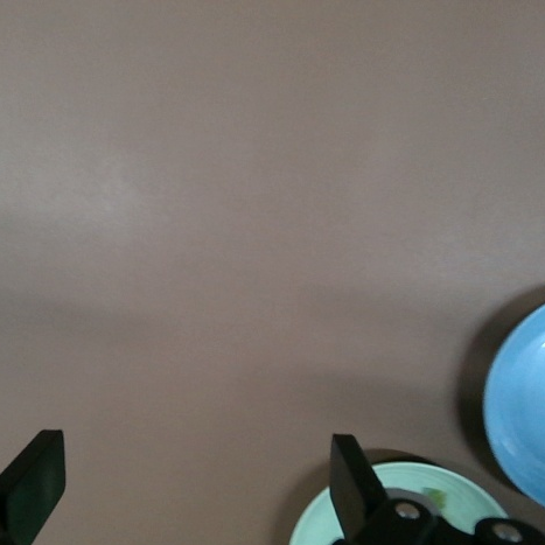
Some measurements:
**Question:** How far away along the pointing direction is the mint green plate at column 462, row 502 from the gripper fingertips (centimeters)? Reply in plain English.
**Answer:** The mint green plate at column 462, row 502: 21.6 centimeters.

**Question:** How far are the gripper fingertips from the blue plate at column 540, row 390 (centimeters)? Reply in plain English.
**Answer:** 35.6 centimeters.

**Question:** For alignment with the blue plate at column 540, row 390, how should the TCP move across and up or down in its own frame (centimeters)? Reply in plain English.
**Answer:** To line the gripper up with the blue plate at column 540, row 390 in its own frame, it should move 27.9 centimeters to the right and 4.7 centimeters down.

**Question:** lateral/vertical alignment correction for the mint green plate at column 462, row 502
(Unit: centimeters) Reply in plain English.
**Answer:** Roughly 21.7 centimeters to the right and 14.8 centimeters down.

